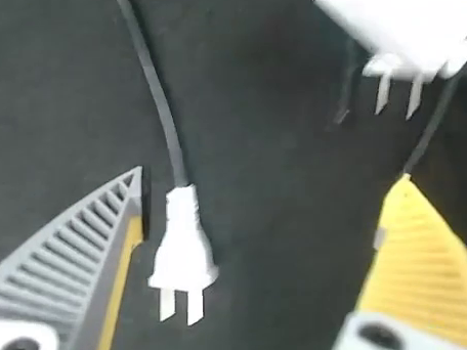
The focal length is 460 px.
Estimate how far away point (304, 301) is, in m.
0.204
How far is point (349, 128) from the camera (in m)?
0.195
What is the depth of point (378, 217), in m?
0.199
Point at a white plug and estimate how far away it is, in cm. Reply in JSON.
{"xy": [185, 268], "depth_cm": 19.0}
